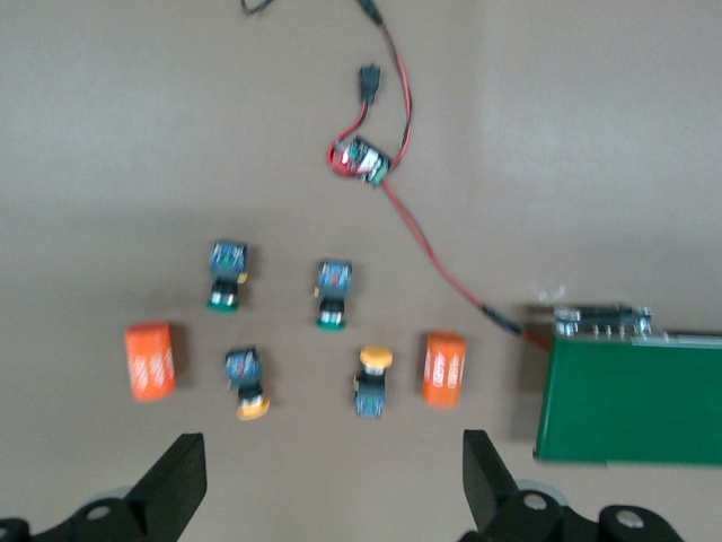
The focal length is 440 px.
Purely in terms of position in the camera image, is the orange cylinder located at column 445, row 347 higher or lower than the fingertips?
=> In the camera image, the orange cylinder located at column 445, row 347 appears higher than the fingertips.
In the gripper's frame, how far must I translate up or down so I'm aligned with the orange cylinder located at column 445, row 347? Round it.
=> The gripper should go 5 centimeters down.
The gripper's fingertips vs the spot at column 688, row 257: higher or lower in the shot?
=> In the shot, the gripper's fingertips appear lower than the spot at column 688, row 257.
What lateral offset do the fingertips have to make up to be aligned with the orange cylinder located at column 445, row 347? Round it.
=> Close to 10 centimeters right.
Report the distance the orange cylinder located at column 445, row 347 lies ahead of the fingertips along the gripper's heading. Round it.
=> It's 33 centimeters.
